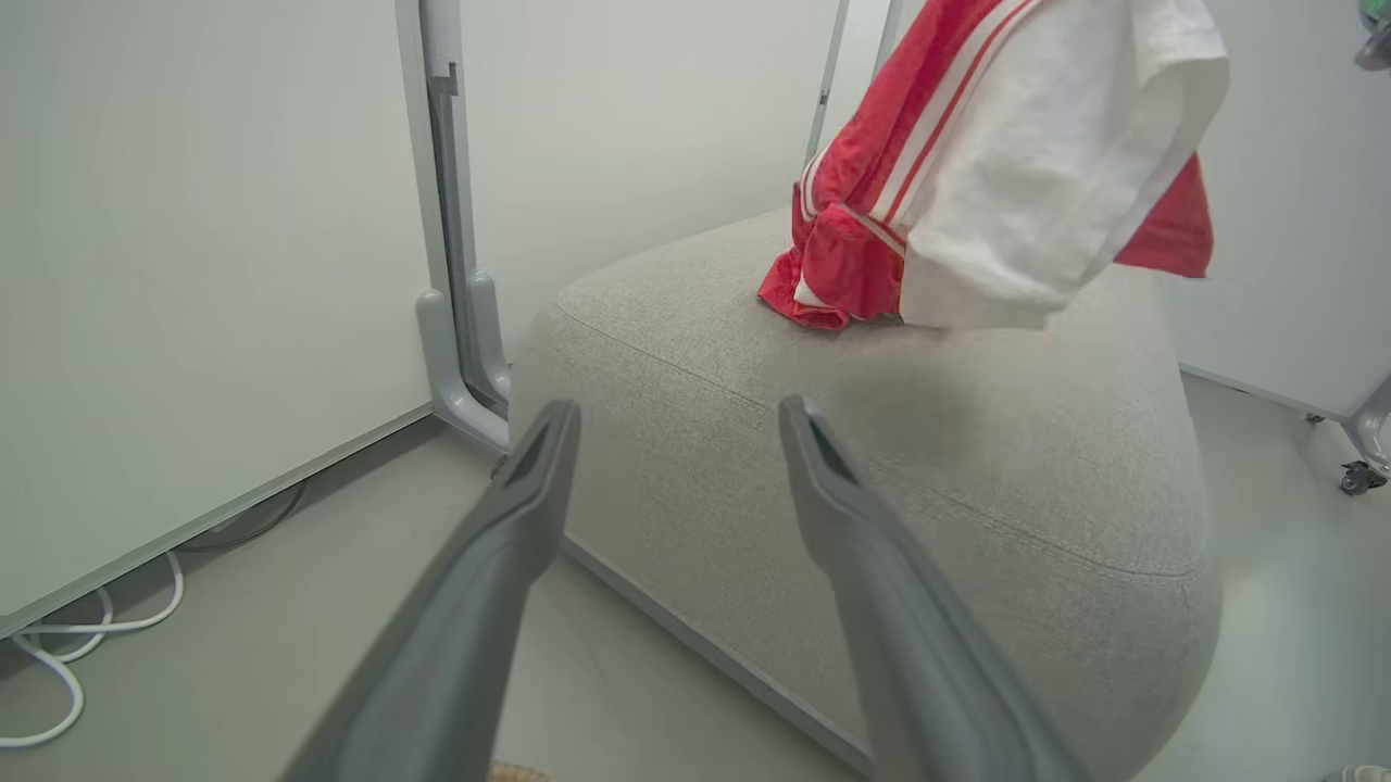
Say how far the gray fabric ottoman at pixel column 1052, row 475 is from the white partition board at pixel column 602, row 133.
They're about 0.758m apart.
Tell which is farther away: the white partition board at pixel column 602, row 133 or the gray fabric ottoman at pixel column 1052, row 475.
The white partition board lies farther out.
